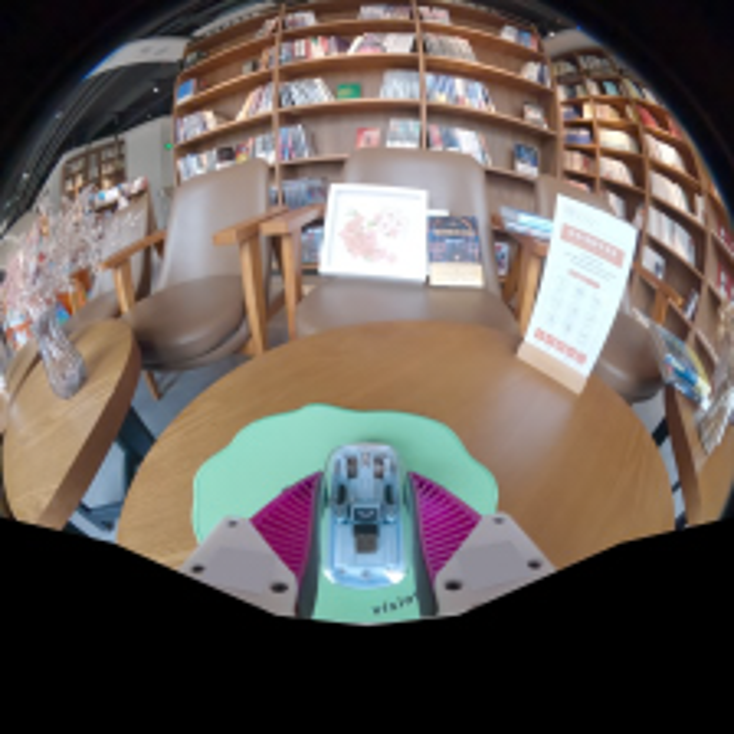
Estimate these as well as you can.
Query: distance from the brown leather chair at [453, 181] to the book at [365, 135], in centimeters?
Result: 120.0
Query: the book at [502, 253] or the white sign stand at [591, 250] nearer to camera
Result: white sign stand
